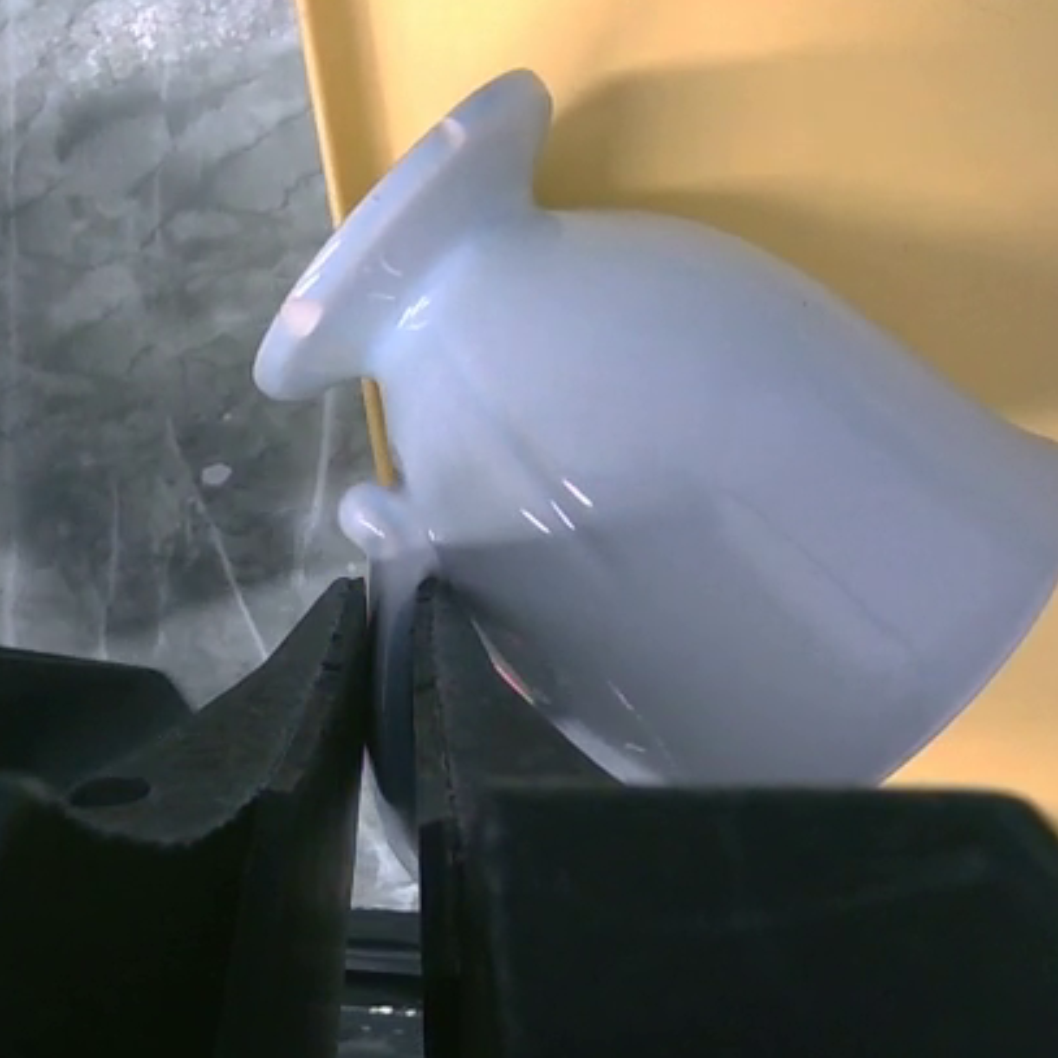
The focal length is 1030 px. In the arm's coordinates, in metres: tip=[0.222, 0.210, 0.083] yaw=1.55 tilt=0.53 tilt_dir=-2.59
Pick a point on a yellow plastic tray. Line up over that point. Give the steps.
Yellow plastic tray: pixel (947, 81)
Spot straight below the gripper: (511, 433)
Error right in the image ≈ 0.070 m
Error up in the image ≈ 0.069 m
Image right, in the arm's axes = (cos(yaw), sin(yaw)) = (cos(1.55), sin(1.55)) = (0.021, 1.000)
Image up, in the arm's axes = (-sin(yaw), cos(yaw)) = (-1.000, 0.021)
Move = error right * image right + error up * image up = 0.070 * (0.021, 1.000) + 0.069 * (-1.000, 0.021) = (-0.068, 0.071) m
Target = tip + move = (0.222, 0.210) + (-0.068, 0.071) = (0.154, 0.281) m
Distance to move = sqrt((-0.068)^2 + 0.071^2) = 0.098 m
Lined up before the move (within 0.02 m)? 0.098 >= 0.02, so no
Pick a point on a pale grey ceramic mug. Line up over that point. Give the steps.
Pale grey ceramic mug: pixel (747, 544)
Spot straight below the gripper: (511, 433)
Error right in the image ≈ 0.048 m
Error up in the image ≈ 0.018 m (as if seen from straight overhead; perspective puts the point's pixel below the landing spot)
Image right, in the arm's axes = (cos(yaw), sin(yaw)) = (cos(1.55), sin(1.55)) = (0.021, 1.000)
Image up, in the arm's axes = (-sin(yaw), cos(yaw)) = (-1.000, 0.021)
Move = error right * image right + error up * image up = 0.048 * (0.021, 1.000) + 0.018 * (-1.000, 0.021) = (-0.017, 0.048) m
Target = tip + move = (0.222, 0.210) + (-0.017, 0.048) = (0.205, 0.258) m
Distance to move = sqrt((-0.017)^2 + 0.048^2) = 0.051 m
Lined up before the move (within 0.02 m)? 0.051 >= 0.02, so no
